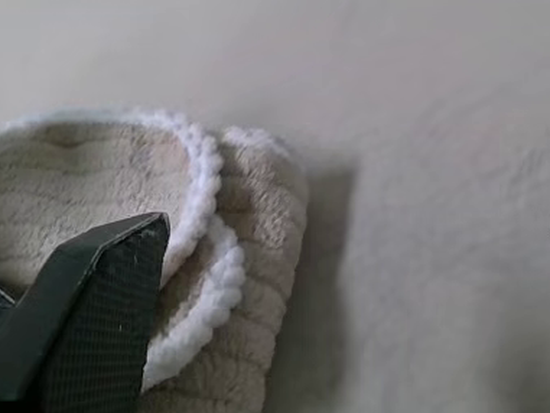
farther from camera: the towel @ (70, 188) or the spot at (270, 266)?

the towel @ (70, 188)

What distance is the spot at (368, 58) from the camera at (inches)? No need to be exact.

10 in

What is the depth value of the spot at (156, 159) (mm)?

211 mm

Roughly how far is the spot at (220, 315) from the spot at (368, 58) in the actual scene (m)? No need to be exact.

0.16 m

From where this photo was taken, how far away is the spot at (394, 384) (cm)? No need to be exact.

15 cm

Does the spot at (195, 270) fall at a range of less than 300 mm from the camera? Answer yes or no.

yes

